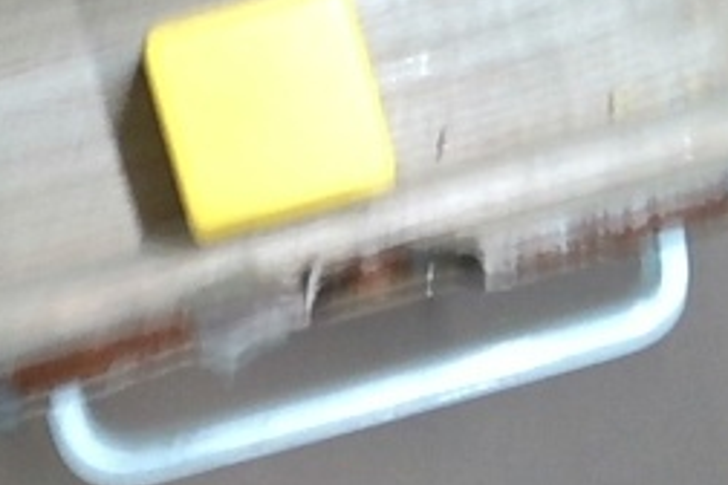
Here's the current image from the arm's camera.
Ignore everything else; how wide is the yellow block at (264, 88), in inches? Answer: 2.0
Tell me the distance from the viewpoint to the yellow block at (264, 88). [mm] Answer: 256
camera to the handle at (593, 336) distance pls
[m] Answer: 0.284
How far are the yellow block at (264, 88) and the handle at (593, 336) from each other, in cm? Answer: 10.8
